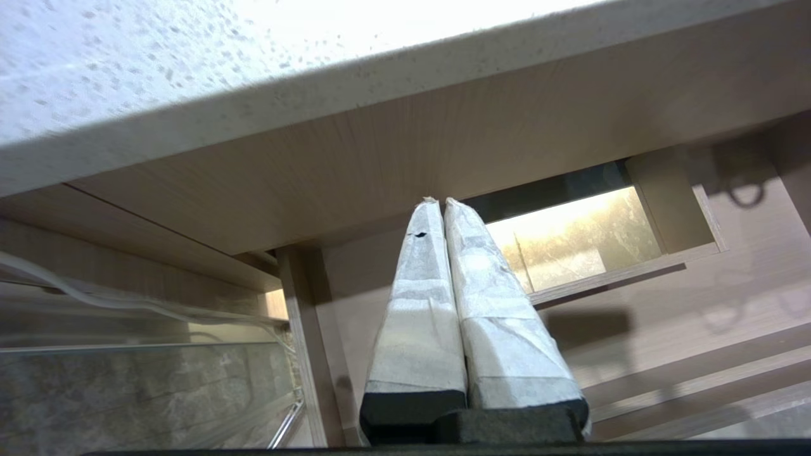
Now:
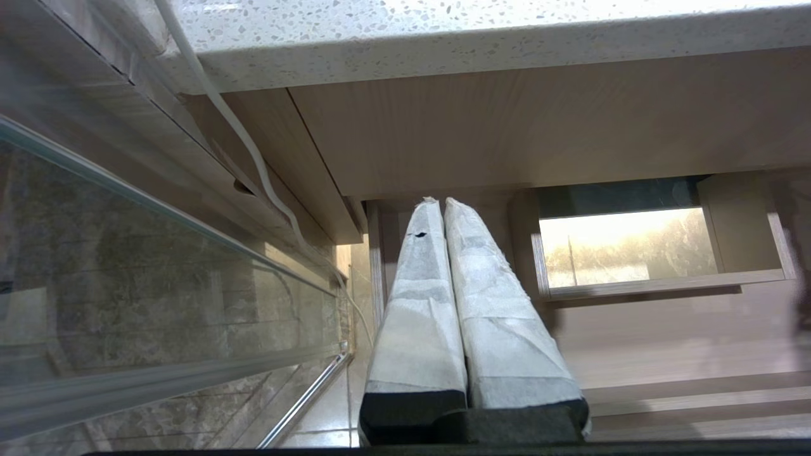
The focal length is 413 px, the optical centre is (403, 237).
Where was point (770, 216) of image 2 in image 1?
[695, 189]
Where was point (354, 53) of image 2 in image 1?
[72, 148]
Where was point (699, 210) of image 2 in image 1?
[633, 189]
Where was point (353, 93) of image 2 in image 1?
[144, 173]
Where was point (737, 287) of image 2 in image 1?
[683, 264]
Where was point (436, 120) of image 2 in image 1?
[271, 175]
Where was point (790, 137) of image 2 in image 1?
[682, 116]
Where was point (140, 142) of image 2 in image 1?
out of view
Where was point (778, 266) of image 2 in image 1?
[712, 239]
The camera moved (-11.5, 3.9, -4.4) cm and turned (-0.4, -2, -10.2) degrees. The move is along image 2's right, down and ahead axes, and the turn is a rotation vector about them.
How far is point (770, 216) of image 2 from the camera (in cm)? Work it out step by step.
Match in image 1: (695, 189)
Lens distortion: small
Without the rotation = (695, 189) rotated by (0.4, 2, 10.2) degrees = (722, 240)
Parallax in x = 722 - 770 = -48 px
Pixels from centre = 722 - 403 = 319 px
Depth = (focal length * move right - pixels from centre * move ahead) / parallax = (413 * (-11.5) - 319 * (-4.4)) / (-48) = (-4749.5 - (-1403.6)) / (-48) = -3345.9 / (-48) = 69.7 cm
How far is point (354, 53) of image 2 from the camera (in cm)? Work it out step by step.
Match in image 1: (72, 148)
Lens distortion: small
Without the rotation = (72, 148) rotated by (0.4, 2, 10.2) degrees = (115, 93)
Parallax in x = 115 - 354 = -239 px
Pixels from centre = 115 - 403 = -288 px
Depth = (focal length * move right - pixels from centre * move ahead) / parallax = (413 * (-11.5) - (-288) * (-4.4)) / (-239) = (-4749.5 - 1267.2) / (-239) = -6016.7 / (-239) = 25.2 cm
